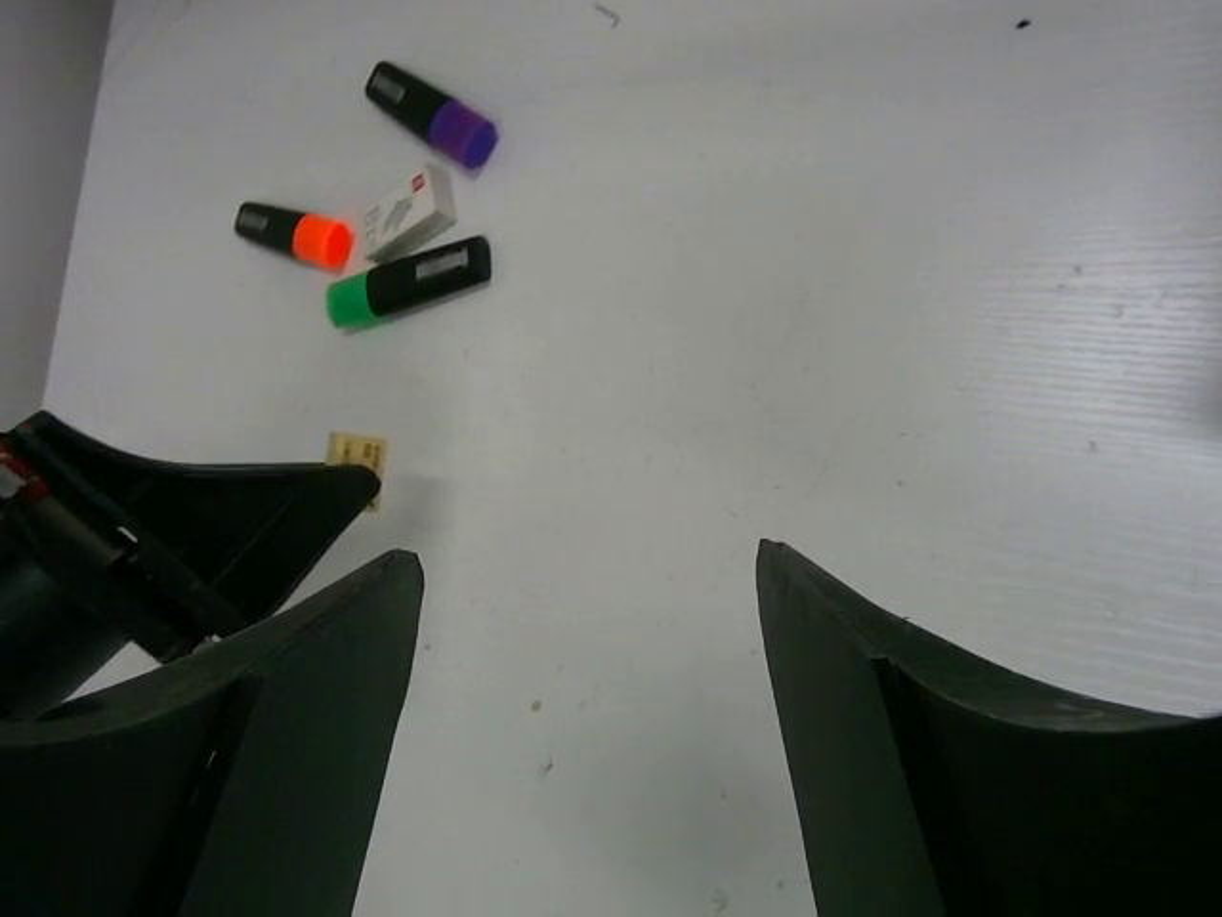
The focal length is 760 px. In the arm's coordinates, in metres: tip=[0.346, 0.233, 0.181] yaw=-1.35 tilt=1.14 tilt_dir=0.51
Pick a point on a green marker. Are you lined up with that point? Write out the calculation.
Green marker: at (409, 281)
Spot straight below the gripper: (822, 578)
Error right in the picture ≈ -0.195 m
Error up in the picture ≈ 0.153 m
Picture right, in the arm's axes = (cos(yaw), sin(yaw)) = (cos(-1.35), sin(-1.35)) = (0.219, -0.976)
Picture up, in the arm's axes = (-sin(yaw), cos(yaw)) = (0.976, 0.219)
Move = error right * picture right + error up * picture up = -0.195 * (0.219, -0.976) + 0.153 * (0.976, 0.219) = (0.107, 0.224) m
Goal = tip + move = (0.346, 0.233) + (0.107, 0.224) = (0.453, 0.457) m
Length of the move = sqrt(0.107^2 + 0.224^2) = 0.248 m
Lined up (within 0.02 m)? 0.248 >= 0.02, so no
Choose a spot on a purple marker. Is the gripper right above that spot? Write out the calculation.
Purple marker: at (434, 117)
Spot straight below the gripper: (822, 578)
Error right in the picture ≈ -0.176 m
Error up in the picture ≈ 0.236 m
Picture right, in the arm's axes = (cos(yaw), sin(yaw)) = (cos(-1.35), sin(-1.35)) = (0.219, -0.976)
Picture up, in the arm's axes = (-sin(yaw), cos(yaw)) = (0.976, 0.219)
Move = error right * picture right + error up * picture up = -0.176 * (0.219, -0.976) + 0.236 * (0.976, 0.219) = (0.192, 0.223) m
Goal = tip + move = (0.346, 0.233) + (0.192, 0.223) = (0.538, 0.456) m
Length of the move = sqrt(0.192^2 + 0.223^2) = 0.294 m
Lined up (within 0.02 m)? 0.294 >= 0.02, so no
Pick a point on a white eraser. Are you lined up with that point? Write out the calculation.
White eraser: at (409, 209)
Spot straight below the gripper: (822, 578)
Error right in the picture ≈ -0.194 m
Error up in the picture ≈ 0.192 m
Picture right, in the arm's axes = (cos(yaw), sin(yaw)) = (cos(-1.35), sin(-1.35)) = (0.219, -0.976)
Picture up, in the arm's axes = (-sin(yaw), cos(yaw)) = (0.976, 0.219)
Move = error right * picture right + error up * picture up = -0.194 * (0.219, -0.976) + 0.192 * (0.976, 0.219) = (0.145, 0.231) m
Goal = tip + move = (0.346, 0.233) + (0.145, 0.231) = (0.491, 0.464) m
Length of the move = sqrt(0.145^2 + 0.231^2) = 0.273 m
Lined up (within 0.02 m)? 0.273 >= 0.02, so no
